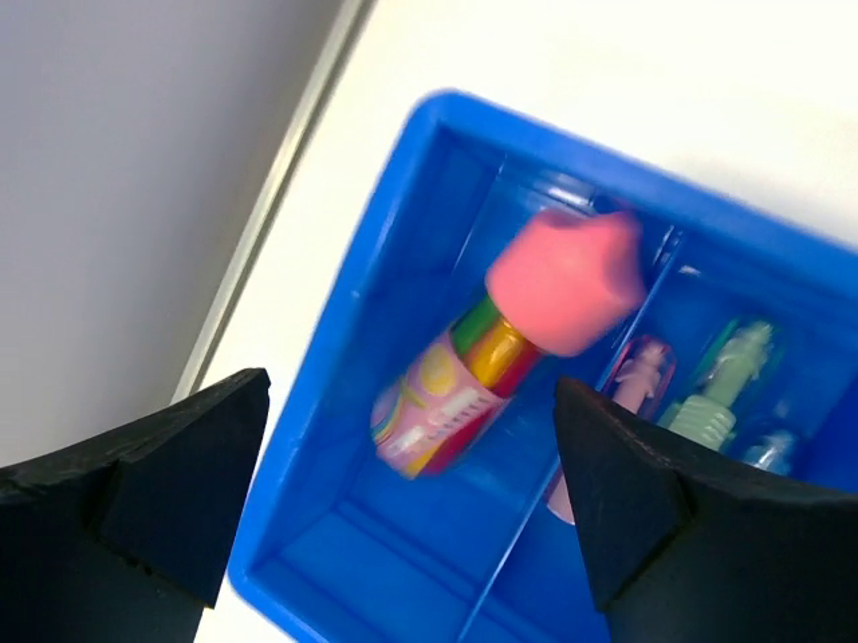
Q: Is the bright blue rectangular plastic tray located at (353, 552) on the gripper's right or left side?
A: To center on the bright blue rectangular plastic tray located at (353, 552), the arm must translate left.
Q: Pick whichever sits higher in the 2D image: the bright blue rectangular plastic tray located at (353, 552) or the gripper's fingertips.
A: The gripper's fingertips are higher in the 2D image.
